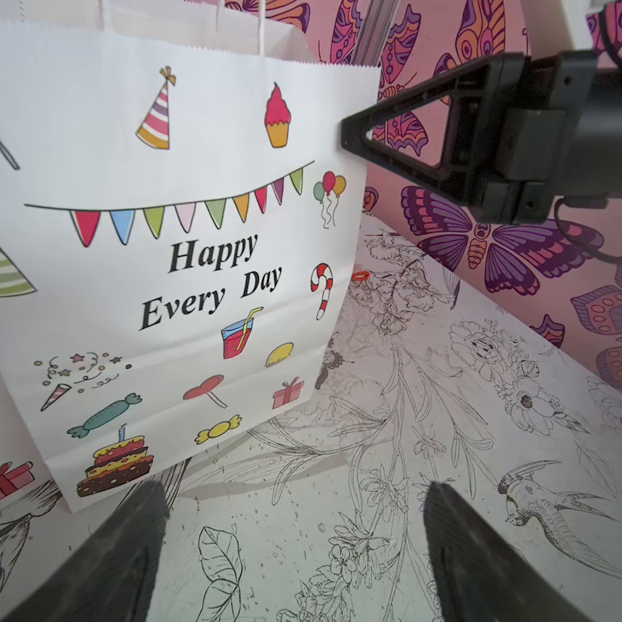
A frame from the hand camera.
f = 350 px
[request] Distance and direction, both horizontal and vertical, from the gripper's aim to the paper bag at pixel column 133, row 178, in cm?
[reply] Left by 6.9 centimetres and up by 6.6 centimetres.
[request] Depth estimate for the paper bag at pixel column 133, row 178, please. [cm]
[reply] 14.7 centimetres.
